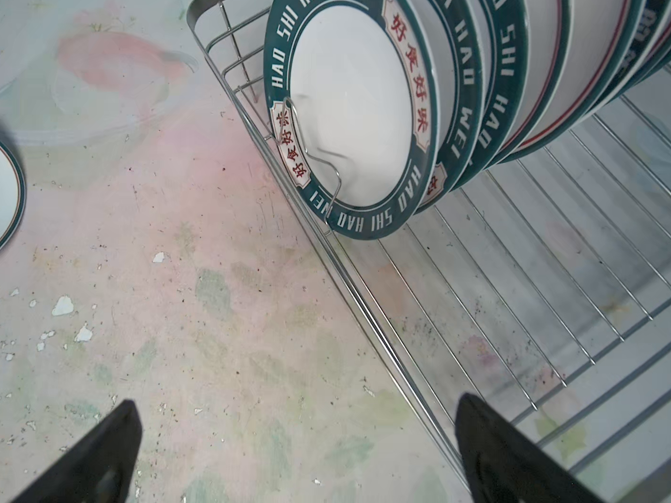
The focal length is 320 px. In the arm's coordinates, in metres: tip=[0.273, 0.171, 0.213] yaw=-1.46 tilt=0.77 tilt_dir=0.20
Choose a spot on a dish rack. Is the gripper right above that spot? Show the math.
Dish rack: pixel (510, 291)
Where the gripper would land: (309, 363)
Gap right in the image ~ 0.184 m
Gap up in the image ~ 0.057 m
Image right, in the arm's axes = (cos(yaw), sin(yaw)) = (cos(-1.46), sin(-1.46)) = (0.111, -0.994)
Image up, in the arm's axes = (-sin(yaw), cos(yaw)) = (0.994, 0.111)
Move = gap right * image right + gap up * image up = 0.184 * (0.111, -0.994) + 0.057 * (0.994, 0.111) = (0.077, -0.177) m
Target = tip + move = (0.273, 0.171) + (0.077, -0.177) = (0.350, -0.006) m
Length of the move = sqrt(0.077**2 + (-0.177)**2) = 0.193 m
Lined up (within 0.02 m)? 0.193 >= 0.02, so no
